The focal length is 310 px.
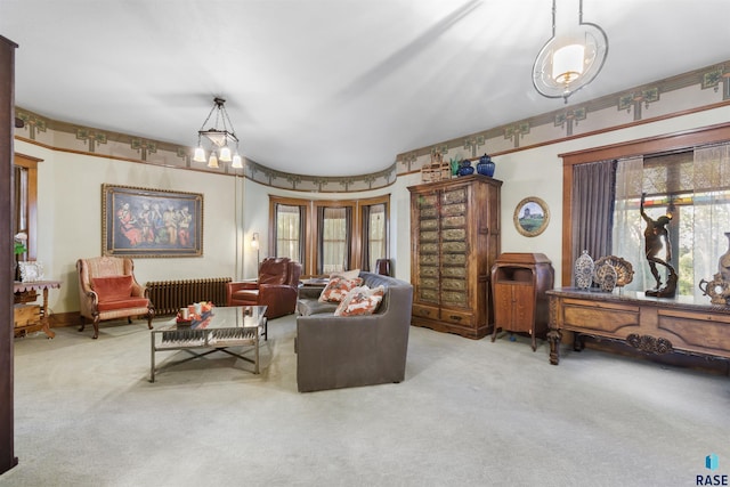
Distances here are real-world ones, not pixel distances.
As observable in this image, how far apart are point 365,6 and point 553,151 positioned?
10.3 ft

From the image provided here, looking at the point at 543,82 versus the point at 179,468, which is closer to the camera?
the point at 179,468

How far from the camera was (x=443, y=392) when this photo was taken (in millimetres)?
2650

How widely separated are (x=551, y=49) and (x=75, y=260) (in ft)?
21.5

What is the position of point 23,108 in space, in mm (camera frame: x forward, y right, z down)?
(4227, -4605, -1814)

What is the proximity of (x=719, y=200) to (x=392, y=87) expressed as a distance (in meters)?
3.42

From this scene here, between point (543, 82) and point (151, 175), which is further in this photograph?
point (151, 175)

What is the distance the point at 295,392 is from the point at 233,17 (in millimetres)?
3046

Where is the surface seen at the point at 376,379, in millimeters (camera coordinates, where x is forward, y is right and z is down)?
(2799, 107, 1212)

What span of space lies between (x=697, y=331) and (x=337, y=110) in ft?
13.9

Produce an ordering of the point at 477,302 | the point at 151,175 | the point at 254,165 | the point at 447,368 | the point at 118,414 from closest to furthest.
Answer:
the point at 118,414
the point at 447,368
the point at 477,302
the point at 151,175
the point at 254,165

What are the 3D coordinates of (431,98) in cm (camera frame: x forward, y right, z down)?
(375, 80, -173)

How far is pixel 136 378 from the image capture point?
9.60 ft

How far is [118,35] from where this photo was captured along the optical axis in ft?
8.75

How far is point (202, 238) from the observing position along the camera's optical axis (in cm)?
591

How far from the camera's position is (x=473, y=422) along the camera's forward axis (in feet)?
7.20

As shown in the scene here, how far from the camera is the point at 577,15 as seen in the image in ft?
7.88

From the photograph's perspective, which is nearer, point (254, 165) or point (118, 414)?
point (118, 414)

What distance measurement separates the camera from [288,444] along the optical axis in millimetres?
1947

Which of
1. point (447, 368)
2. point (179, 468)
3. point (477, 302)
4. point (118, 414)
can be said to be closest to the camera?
point (179, 468)

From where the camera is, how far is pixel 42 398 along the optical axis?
252cm

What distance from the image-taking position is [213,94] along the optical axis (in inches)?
145

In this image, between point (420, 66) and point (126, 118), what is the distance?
4204mm
